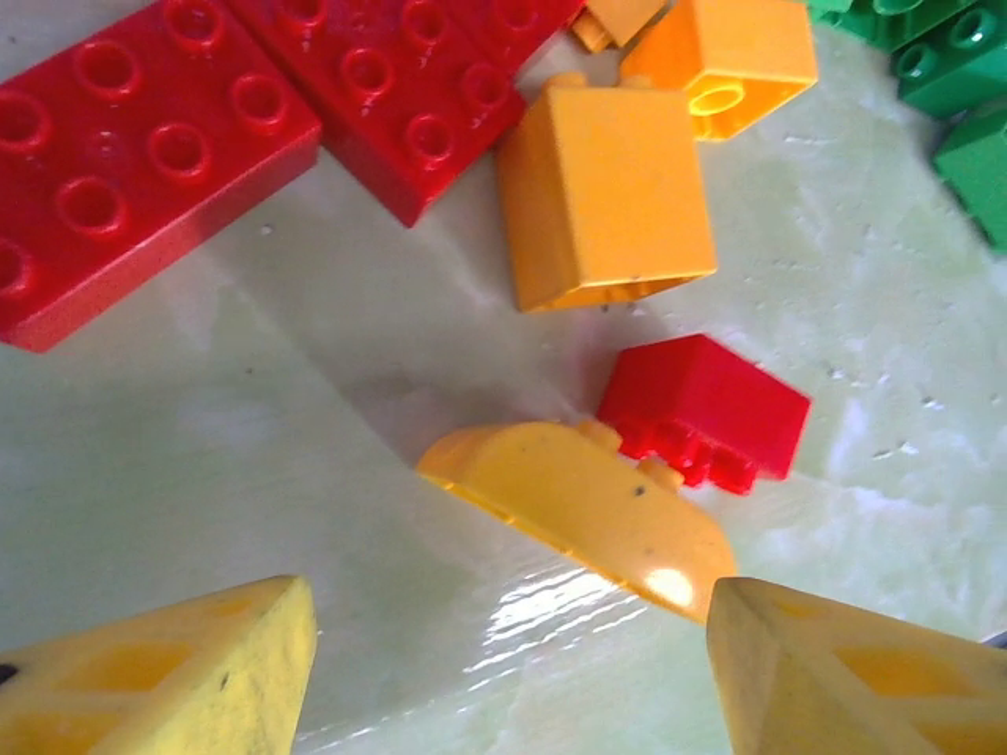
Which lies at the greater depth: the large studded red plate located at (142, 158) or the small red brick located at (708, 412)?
The small red brick.

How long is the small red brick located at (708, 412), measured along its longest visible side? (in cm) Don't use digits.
Four centimetres.

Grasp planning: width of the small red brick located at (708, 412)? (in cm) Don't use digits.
Three centimetres.

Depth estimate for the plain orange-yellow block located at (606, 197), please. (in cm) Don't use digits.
Twelve centimetres.

